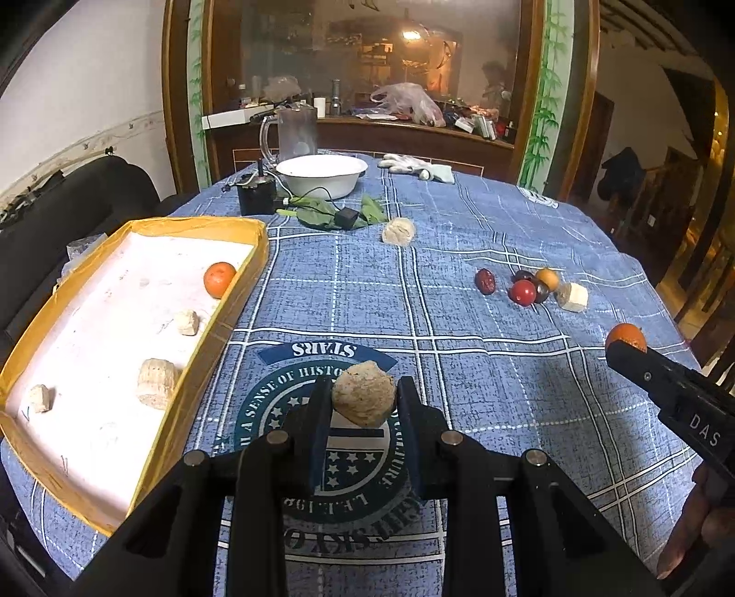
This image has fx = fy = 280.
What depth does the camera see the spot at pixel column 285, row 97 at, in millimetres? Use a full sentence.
In this image, the depth of the spot at pixel column 285, row 97 is roughly 916 millimetres.
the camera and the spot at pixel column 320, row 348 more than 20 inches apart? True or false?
false
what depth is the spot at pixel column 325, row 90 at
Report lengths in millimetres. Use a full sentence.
Looking through the camera, the spot at pixel column 325, row 90 is about 873 millimetres away.
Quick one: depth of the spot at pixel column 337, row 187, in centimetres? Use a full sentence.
The camera is separated from the spot at pixel column 337, row 187 by 40.2 centimetres.
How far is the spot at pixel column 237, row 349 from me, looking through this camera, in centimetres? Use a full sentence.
The distance between the lens and the spot at pixel column 237, row 349 is 21.0 centimetres.
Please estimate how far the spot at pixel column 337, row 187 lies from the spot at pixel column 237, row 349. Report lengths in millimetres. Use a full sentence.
The distance from the spot at pixel column 337, row 187 to the spot at pixel column 237, row 349 is 297 millimetres.
